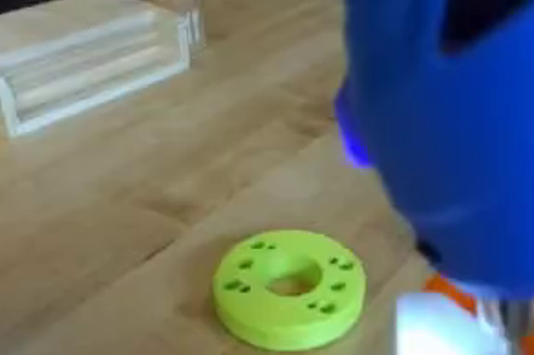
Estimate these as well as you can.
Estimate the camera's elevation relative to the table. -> 28.8 cm
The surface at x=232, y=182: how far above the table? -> 0.0 cm
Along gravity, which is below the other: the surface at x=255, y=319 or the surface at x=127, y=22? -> The surface at x=255, y=319
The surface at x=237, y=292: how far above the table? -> 1.9 cm
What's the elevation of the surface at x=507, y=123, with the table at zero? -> 24.4 cm
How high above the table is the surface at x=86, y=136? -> 0.0 cm
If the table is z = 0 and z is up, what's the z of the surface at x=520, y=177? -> 23.5 cm
